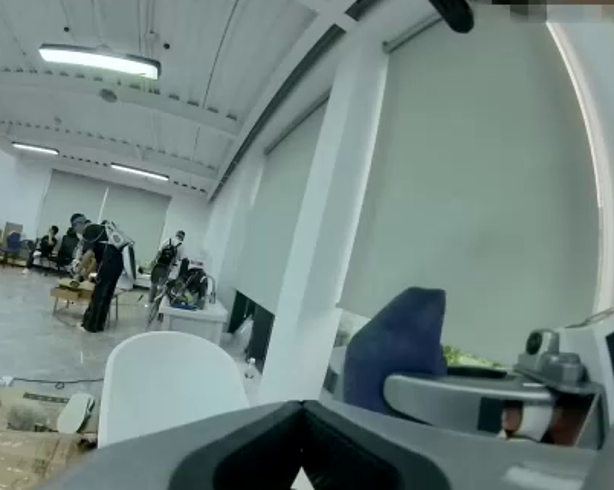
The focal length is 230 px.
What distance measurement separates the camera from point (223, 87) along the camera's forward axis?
216.3cm

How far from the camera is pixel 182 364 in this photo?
1.192 meters

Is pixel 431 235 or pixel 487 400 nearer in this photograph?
pixel 487 400

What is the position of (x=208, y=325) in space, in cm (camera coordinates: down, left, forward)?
(59.7, 75.5, 159.0)

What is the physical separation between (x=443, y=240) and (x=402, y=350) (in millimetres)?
579

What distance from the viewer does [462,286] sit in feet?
1.719

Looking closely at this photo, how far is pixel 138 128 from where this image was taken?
3002 mm

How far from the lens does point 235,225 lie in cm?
248.0

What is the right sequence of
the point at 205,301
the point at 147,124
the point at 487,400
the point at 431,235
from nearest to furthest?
the point at 487,400
the point at 431,235
the point at 205,301
the point at 147,124

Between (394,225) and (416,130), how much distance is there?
1.286 feet

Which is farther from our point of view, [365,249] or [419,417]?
[365,249]

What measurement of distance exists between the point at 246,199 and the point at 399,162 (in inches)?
78.55

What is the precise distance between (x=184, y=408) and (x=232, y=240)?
1722 mm

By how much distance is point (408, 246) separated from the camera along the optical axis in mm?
710

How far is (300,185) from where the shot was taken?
1.613m

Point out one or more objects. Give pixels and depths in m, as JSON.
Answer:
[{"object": "bathtub", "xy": [168, 379], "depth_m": 1.103}]

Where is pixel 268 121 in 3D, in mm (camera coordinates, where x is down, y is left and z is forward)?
(-1315, 397, 2354)

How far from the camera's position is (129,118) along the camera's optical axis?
2707 millimetres
